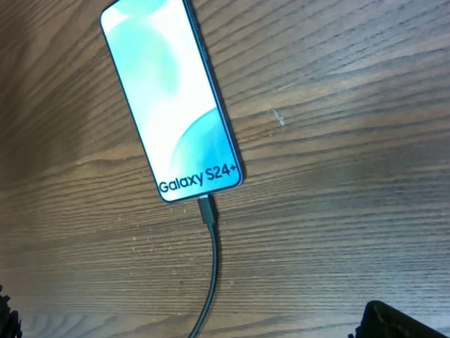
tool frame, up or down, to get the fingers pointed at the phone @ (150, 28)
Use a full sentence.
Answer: For pointing at the phone @ (150, 28), the required vertical shift in the end effector's frame is up.
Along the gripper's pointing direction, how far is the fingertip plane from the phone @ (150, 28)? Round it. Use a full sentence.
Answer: The approach depth from the fingertips to the phone @ (150, 28) is about 20 centimeters.
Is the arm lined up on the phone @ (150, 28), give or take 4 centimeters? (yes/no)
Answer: No
